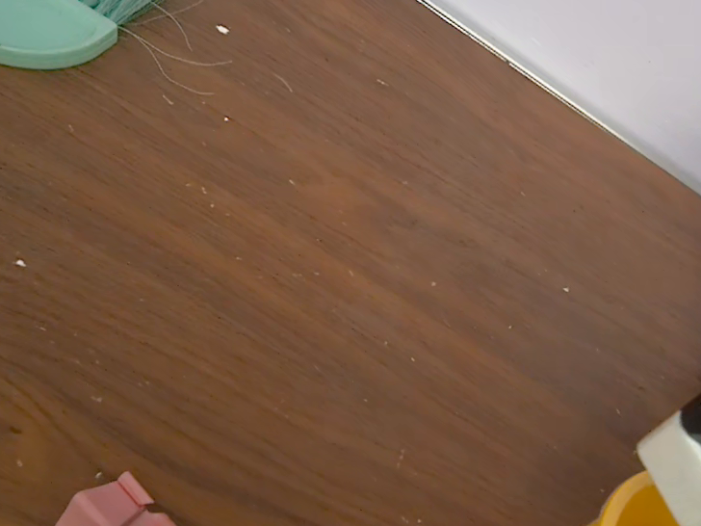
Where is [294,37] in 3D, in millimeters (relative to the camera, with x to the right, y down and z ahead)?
(-30, -125, 418)

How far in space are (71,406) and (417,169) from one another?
8.73 inches

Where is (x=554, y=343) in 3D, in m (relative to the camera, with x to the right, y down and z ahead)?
(0.117, 0.044, 0.352)

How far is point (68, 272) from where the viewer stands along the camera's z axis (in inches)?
11.33

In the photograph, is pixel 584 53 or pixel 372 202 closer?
pixel 372 202

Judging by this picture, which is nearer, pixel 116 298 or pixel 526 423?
pixel 116 298

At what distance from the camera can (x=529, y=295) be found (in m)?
0.37

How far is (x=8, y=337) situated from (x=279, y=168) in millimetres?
148

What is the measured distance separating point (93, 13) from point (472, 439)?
0.28 metres

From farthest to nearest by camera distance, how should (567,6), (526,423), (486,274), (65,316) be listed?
(567,6) → (486,274) → (526,423) → (65,316)

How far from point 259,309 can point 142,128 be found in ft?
0.34

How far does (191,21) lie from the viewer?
39.6cm

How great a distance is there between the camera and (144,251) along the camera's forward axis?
303 mm

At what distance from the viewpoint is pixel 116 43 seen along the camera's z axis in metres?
0.37

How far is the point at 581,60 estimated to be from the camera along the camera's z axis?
0.49 metres

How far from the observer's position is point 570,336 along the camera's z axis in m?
0.36

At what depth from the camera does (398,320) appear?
0.33m

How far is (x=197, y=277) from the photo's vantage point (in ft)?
1.00

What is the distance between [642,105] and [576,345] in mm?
231

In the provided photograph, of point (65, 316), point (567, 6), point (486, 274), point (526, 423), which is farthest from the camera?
point (567, 6)

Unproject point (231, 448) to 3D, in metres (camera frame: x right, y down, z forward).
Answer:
(-0.046, 0.071, 0.266)

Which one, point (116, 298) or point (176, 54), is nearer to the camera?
point (116, 298)

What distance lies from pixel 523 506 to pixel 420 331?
0.09m
